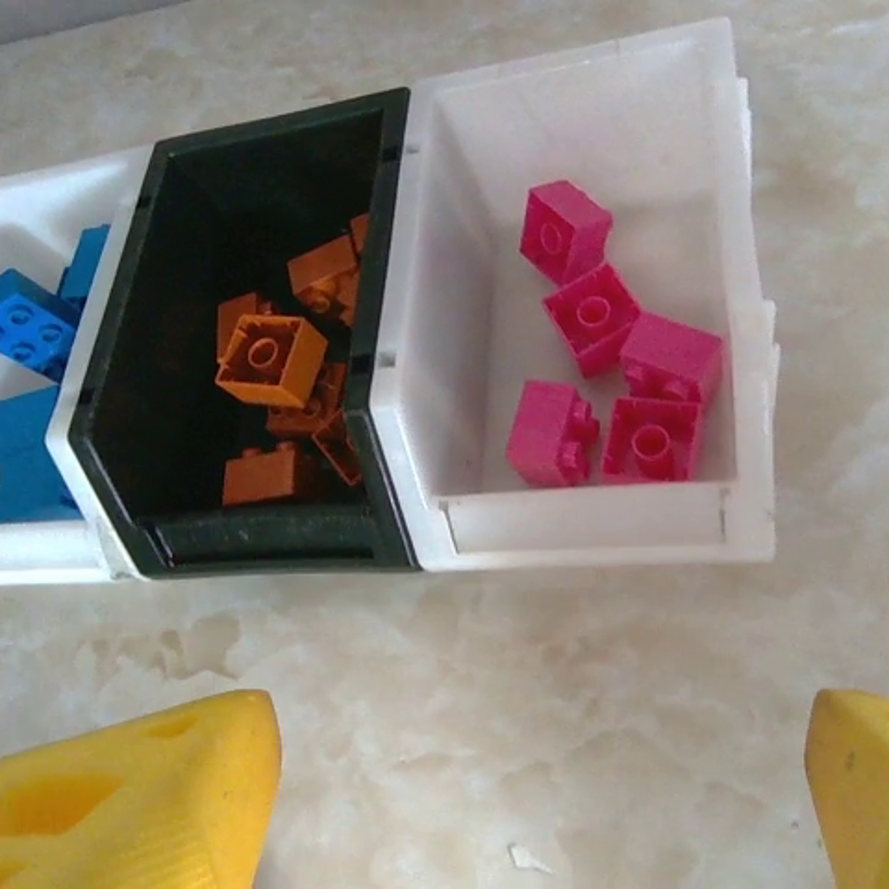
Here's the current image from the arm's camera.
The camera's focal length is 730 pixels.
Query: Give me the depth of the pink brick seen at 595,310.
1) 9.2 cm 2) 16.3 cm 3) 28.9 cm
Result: 3
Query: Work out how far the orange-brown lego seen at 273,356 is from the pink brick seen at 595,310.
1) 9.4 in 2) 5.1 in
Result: 2
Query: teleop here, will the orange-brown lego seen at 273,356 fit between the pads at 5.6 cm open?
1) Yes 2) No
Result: 1
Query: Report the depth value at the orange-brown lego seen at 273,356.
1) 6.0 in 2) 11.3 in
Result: 2
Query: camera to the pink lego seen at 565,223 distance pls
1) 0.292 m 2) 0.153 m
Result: 1
